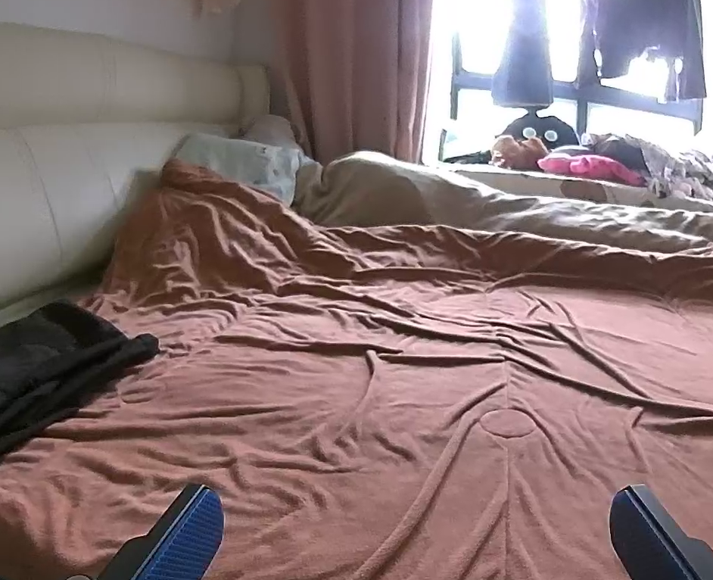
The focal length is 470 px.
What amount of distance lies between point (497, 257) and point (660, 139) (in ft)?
5.149

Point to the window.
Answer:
[568,37]

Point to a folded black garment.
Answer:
(7, 381)

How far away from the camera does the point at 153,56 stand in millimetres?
1211

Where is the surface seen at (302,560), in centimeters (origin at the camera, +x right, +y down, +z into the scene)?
(-3.8, 16.6, 25.5)

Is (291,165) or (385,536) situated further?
(291,165)

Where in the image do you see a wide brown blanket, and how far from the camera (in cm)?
(484, 385), 49.3 cm

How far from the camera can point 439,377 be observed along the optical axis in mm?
514

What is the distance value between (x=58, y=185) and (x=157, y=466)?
800 mm

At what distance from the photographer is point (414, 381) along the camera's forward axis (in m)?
0.506

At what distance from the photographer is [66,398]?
16.70 inches

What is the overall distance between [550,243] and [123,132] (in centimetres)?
111.8

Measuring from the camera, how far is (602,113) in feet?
6.682

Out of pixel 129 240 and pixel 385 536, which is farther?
pixel 129 240

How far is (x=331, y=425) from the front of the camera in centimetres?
42.2

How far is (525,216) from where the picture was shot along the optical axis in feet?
4.027

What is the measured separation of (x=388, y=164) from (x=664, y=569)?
1.323 m

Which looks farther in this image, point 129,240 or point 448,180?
point 448,180

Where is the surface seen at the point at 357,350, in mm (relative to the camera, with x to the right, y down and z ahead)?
(1, 78, 602)

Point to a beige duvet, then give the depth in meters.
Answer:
(523, 203), 1.291 meters

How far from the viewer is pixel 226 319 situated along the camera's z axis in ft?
2.439
